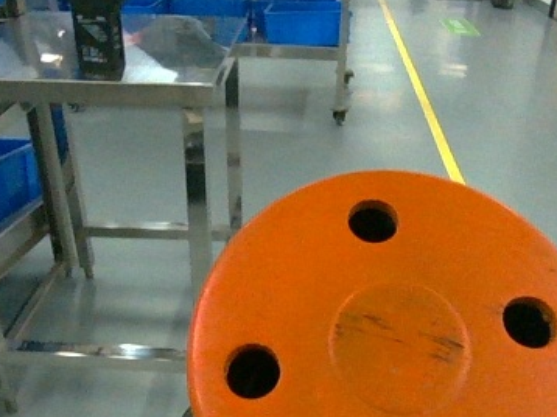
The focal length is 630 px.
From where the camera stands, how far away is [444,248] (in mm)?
67

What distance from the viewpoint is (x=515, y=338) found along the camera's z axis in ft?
0.223

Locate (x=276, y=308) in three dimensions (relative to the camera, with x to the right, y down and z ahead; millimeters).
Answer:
(0, 11, 66)

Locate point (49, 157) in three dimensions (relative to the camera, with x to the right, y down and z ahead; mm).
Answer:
(-615, -133, 1698)

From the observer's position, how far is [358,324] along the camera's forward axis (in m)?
0.065

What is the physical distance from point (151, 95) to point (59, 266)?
38.81 inches

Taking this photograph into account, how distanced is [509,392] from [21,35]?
1.457 meters

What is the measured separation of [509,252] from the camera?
67 millimetres

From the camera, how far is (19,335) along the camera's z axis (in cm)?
157.0

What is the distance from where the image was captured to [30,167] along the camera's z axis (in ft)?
6.085

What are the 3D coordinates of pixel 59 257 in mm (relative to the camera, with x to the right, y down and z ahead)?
(-650, 149, 1863)

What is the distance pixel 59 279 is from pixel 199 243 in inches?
35.25

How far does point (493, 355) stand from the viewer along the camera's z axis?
0.064 metres

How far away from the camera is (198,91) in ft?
3.407

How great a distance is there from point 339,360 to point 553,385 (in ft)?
0.073

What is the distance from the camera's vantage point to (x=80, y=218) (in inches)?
71.44
